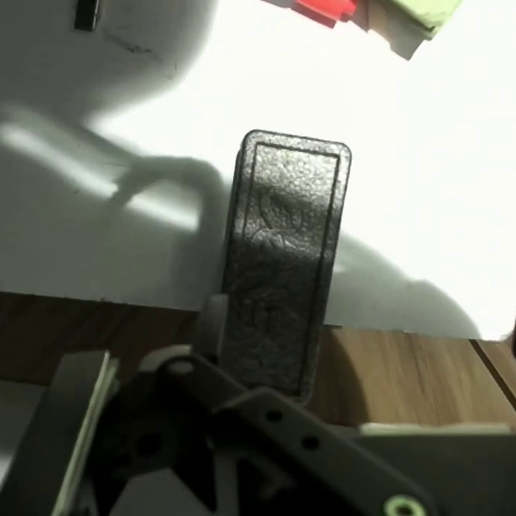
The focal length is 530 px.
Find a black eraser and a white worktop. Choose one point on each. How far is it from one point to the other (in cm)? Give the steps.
Black eraser: pixel (288, 236), depth: about 24.3 cm
White worktop: pixel (454, 178), depth: about 25.6 cm
Offset across the image: about 8.6 cm
Depth offset = 25.6 - 24.3 = 1.3 cm
Straight-line distance = sqrt(offset across the image^2 + depth offset^2) = sqrt(8.6^2 + 1.3^2) = 8.7 cm
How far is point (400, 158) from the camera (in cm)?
25.7
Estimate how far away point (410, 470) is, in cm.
8.2
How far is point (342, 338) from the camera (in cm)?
62.9
